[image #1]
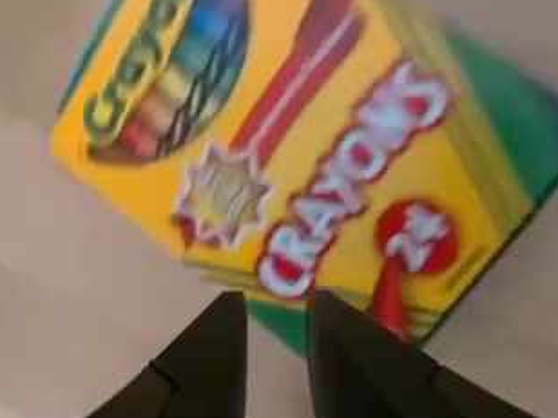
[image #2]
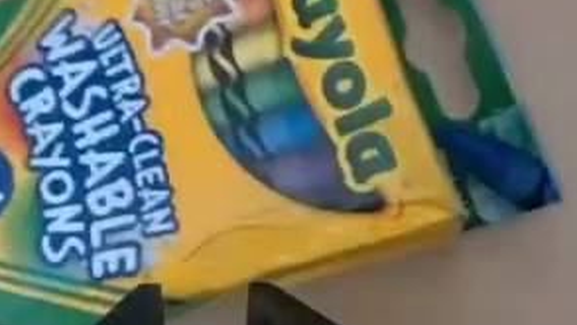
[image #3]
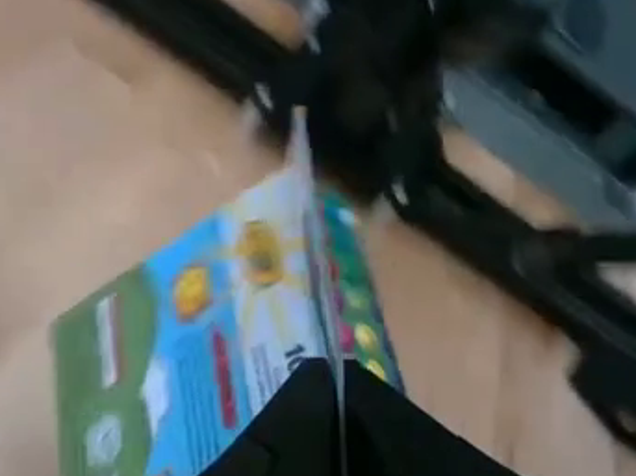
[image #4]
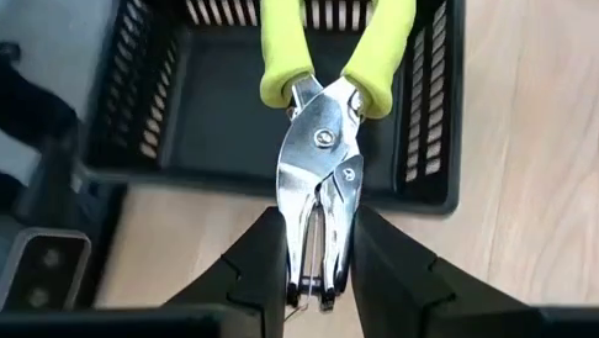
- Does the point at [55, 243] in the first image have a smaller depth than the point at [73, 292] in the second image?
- no
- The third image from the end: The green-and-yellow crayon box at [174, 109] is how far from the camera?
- 4.5 inches
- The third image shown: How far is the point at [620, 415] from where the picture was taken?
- 10.0 inches
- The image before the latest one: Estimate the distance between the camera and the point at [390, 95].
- 15.3 inches
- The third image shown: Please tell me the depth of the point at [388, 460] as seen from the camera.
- 2.7 inches
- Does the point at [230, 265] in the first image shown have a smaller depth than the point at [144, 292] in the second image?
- no
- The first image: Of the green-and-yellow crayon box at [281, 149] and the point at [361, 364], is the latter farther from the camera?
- no
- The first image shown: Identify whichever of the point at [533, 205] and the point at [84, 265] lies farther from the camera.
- the point at [84, 265]
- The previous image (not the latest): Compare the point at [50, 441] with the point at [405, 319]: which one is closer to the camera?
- the point at [50, 441]
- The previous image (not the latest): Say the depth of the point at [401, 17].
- 14.3 inches
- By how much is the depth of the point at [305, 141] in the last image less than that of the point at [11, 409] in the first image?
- 3.2 inches
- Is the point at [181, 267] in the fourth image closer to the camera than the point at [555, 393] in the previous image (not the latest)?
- yes
